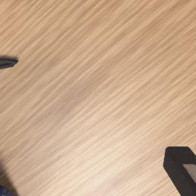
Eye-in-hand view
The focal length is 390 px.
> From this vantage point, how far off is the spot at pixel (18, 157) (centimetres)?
About 30.7 cm
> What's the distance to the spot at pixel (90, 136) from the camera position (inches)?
About 12.2 in
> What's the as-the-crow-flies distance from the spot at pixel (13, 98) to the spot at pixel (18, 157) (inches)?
About 2.0 in
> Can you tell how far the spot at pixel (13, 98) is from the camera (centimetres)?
About 28.8 cm
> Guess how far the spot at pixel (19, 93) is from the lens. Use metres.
About 0.287 m
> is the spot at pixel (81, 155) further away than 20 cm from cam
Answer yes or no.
Yes
